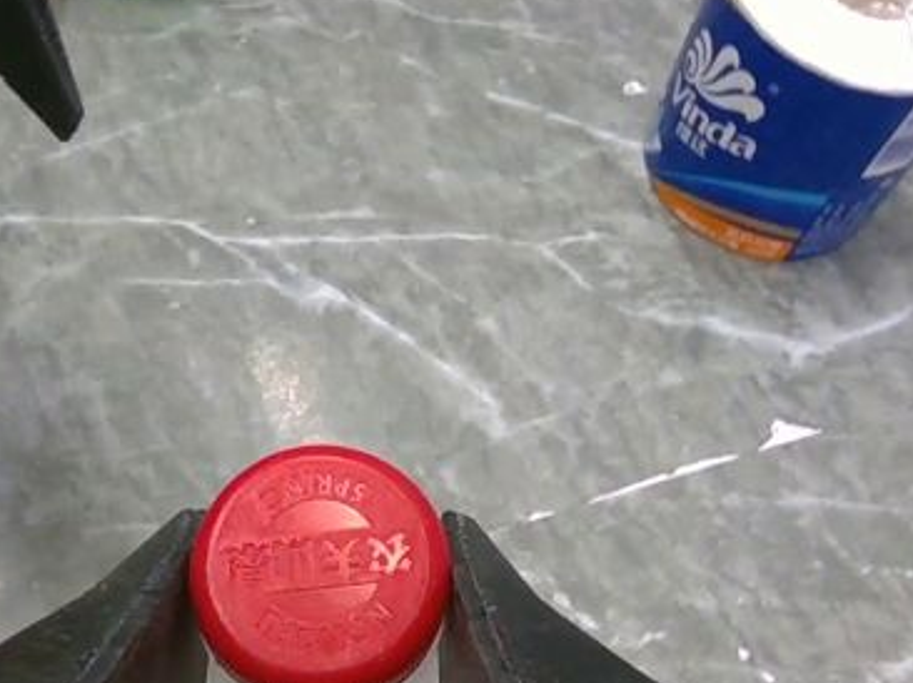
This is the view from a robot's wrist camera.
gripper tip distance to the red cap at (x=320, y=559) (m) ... 0.024
